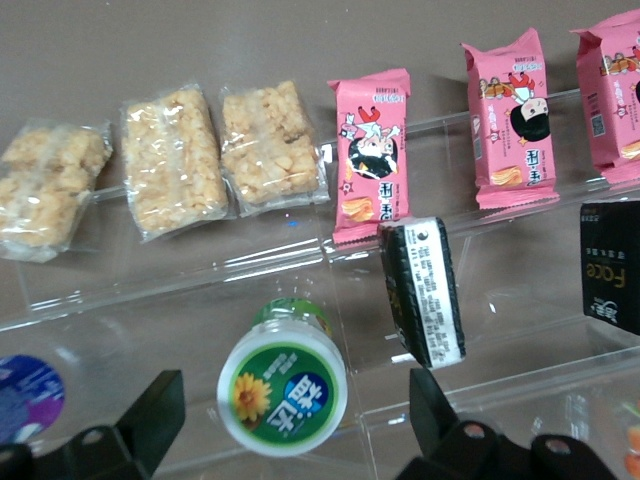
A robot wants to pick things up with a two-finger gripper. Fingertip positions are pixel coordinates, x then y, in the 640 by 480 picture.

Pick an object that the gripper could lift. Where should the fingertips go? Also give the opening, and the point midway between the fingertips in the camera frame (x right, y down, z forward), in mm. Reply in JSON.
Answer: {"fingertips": [[208, 358], [363, 380]], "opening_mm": 77, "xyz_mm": [-19, 64, 190]}

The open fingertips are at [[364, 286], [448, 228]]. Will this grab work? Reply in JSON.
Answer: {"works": true}

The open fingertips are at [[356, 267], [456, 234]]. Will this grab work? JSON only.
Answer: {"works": true}

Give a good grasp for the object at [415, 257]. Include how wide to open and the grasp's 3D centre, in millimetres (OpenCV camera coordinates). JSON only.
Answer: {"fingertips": [[369, 295], [457, 279]], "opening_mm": 52, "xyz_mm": [51, 27, 220]}

